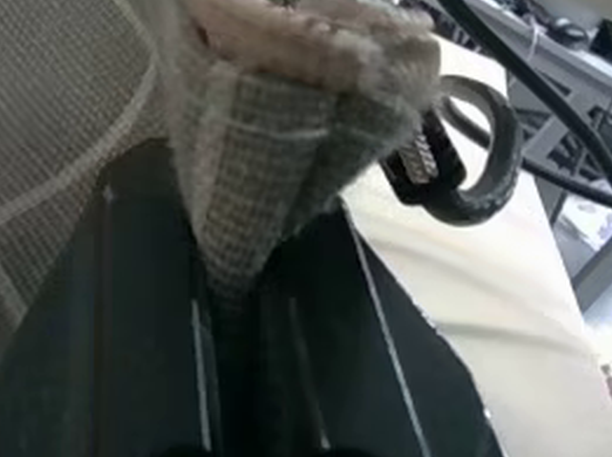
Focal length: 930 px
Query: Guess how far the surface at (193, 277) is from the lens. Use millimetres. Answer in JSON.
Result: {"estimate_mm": 67}
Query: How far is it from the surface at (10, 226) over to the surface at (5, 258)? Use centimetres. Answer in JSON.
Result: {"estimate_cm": 0.4}
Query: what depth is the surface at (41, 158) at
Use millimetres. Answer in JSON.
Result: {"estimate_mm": 102}
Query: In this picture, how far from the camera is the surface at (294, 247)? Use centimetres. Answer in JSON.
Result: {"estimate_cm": 7.0}
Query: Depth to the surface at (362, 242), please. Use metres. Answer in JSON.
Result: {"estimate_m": 0.073}
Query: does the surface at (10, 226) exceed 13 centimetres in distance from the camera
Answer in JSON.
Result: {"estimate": false}
